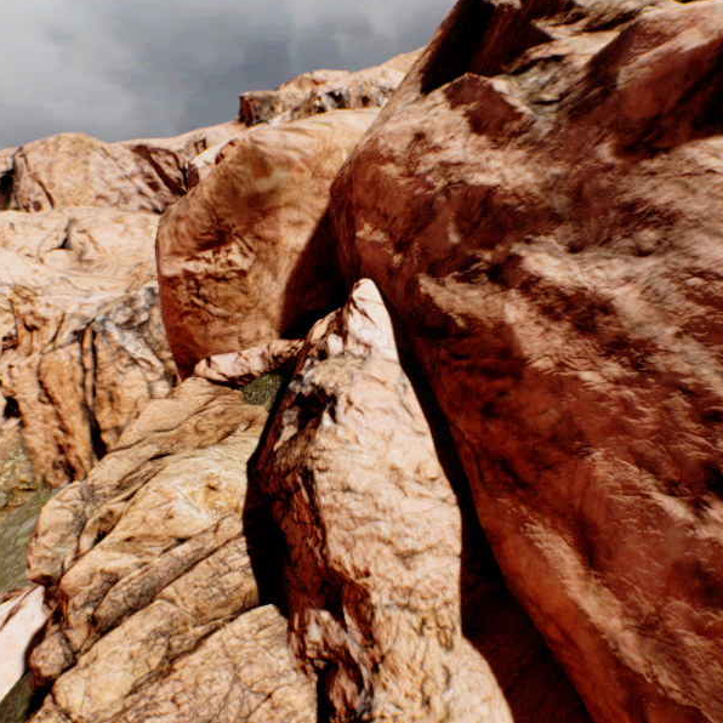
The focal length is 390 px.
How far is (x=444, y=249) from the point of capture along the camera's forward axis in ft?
10.6

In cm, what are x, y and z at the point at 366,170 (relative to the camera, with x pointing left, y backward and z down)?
(-5, -381, -190)

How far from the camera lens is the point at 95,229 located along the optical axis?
47.5 m

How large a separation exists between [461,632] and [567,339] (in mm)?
2093

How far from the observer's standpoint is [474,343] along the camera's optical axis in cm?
276

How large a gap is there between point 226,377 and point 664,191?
15.6 ft

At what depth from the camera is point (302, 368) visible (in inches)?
138

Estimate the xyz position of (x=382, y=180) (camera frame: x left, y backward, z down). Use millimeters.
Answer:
(-203, -3682, -1744)

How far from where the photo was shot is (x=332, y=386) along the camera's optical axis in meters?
3.10

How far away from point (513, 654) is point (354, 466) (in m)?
1.53

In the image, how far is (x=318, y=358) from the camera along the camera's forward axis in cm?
353

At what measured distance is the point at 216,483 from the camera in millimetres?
3822

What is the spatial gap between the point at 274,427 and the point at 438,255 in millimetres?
2100

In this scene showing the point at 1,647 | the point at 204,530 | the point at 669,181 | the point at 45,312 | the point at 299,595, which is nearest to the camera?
the point at 669,181

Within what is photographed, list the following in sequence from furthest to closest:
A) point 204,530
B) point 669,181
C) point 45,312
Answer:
1. point 45,312
2. point 204,530
3. point 669,181

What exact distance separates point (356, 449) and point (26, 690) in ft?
19.7

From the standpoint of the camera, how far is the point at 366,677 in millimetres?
2723

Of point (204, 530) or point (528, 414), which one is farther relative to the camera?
point (204, 530)

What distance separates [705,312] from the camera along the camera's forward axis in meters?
1.91

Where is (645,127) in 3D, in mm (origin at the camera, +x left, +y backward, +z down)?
(-1726, -2313, -1420)

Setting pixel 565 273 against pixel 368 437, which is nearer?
pixel 565 273

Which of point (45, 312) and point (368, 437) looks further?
point (45, 312)

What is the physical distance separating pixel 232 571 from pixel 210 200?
13.8 ft
